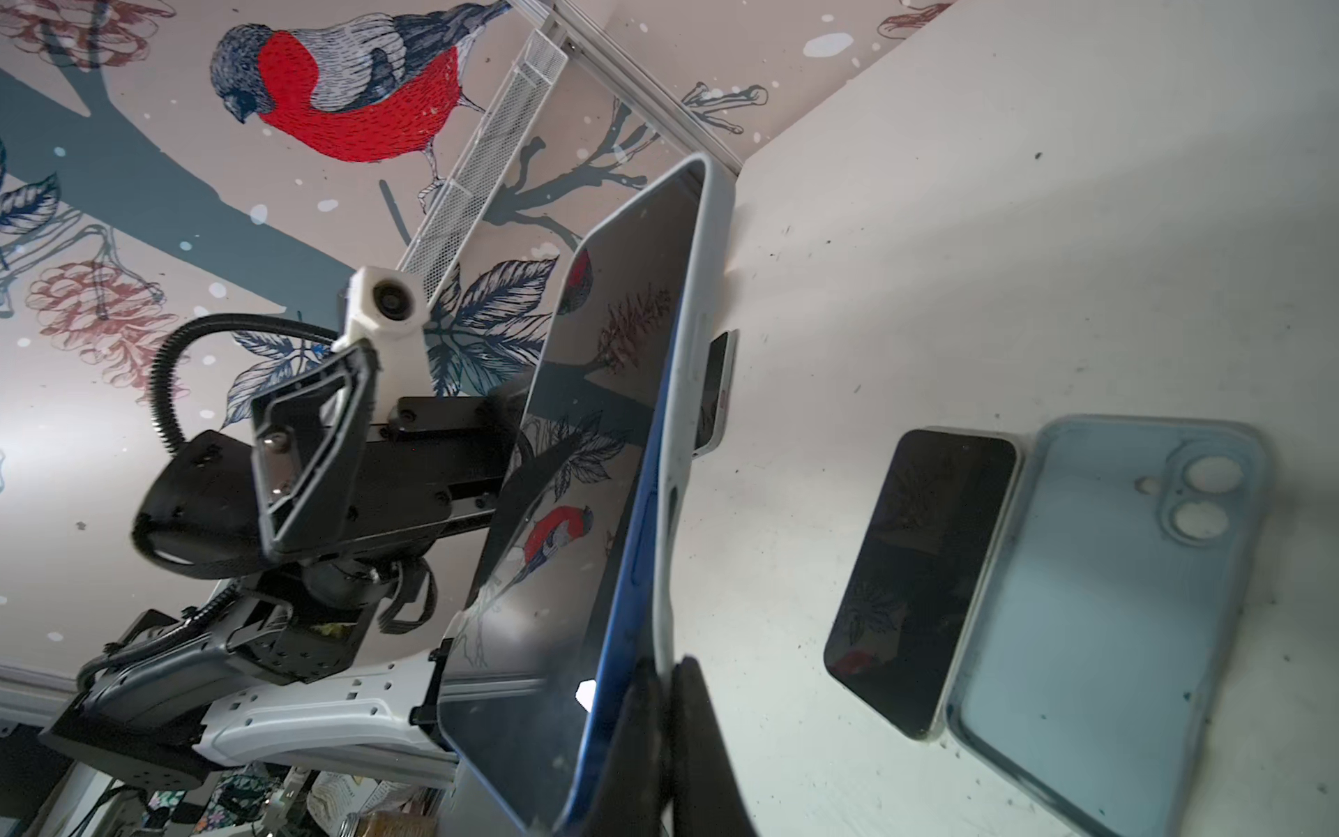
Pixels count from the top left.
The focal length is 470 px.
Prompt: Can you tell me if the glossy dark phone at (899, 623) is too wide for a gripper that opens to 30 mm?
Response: yes

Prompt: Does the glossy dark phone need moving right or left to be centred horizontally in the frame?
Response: left

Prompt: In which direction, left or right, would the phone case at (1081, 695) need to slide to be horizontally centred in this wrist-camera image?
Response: left

